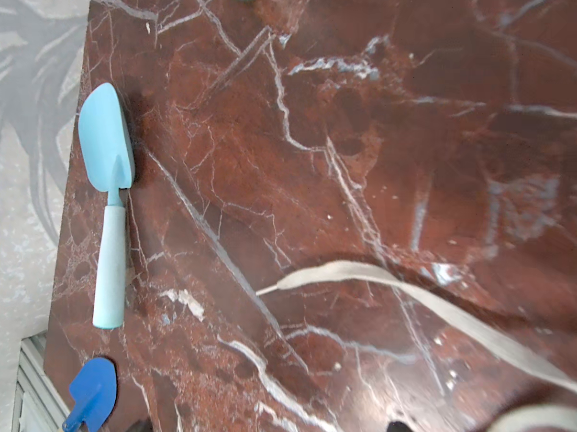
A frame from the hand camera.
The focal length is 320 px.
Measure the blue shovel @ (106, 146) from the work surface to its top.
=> It's 3.0 centimeters tall.
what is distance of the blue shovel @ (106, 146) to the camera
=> The depth is 28.5 centimeters.
